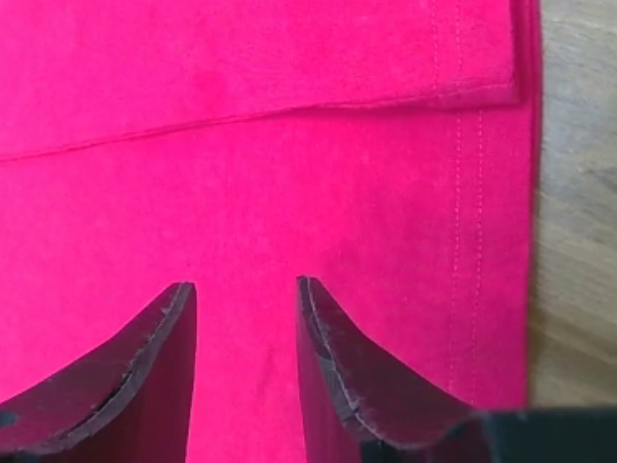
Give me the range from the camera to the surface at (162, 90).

Looks like 250 mm.

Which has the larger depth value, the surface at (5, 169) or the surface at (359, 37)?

The surface at (5, 169) is farther.

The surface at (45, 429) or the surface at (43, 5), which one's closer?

The surface at (45, 429), by the look of it.

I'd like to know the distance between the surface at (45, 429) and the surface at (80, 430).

About 4 mm.

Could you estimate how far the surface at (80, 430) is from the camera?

The surface at (80, 430) sits about 67 mm away.

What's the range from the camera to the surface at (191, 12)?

Maybe 238 mm.

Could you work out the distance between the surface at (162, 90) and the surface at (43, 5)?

Roughly 84 mm in a straight line.

